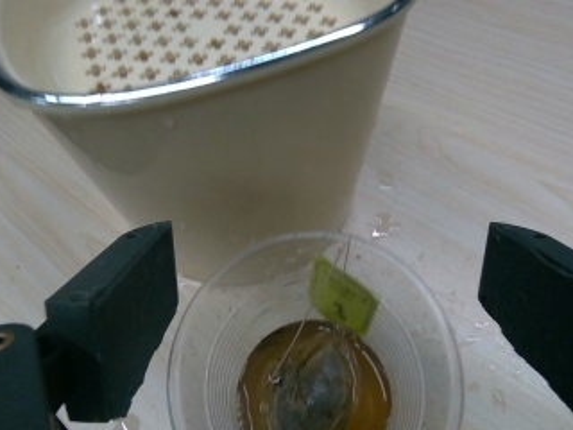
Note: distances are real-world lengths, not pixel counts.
distance the point at <235, 235> to the point at <212, 33>	84 mm
the point at <514, 208> z-depth	226 mm
d(the point at <63, 253>, the point at <305, 65>)	187 mm
